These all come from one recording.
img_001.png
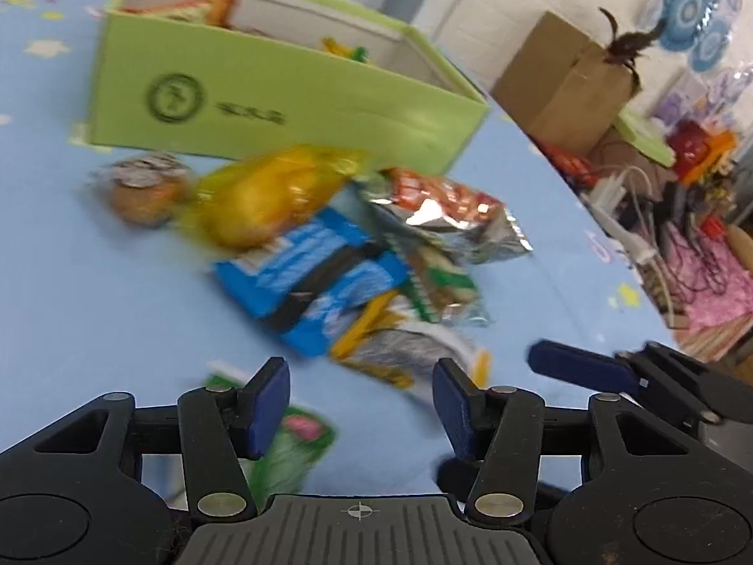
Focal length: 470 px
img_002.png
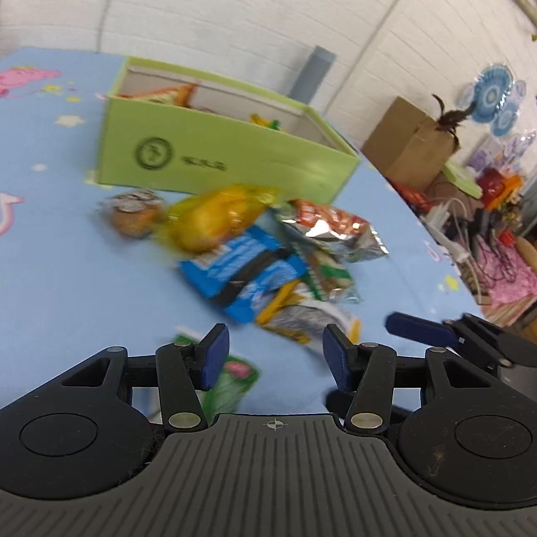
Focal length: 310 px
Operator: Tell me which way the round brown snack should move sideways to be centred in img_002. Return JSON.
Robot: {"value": "right"}
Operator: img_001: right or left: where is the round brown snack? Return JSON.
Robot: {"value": "left"}
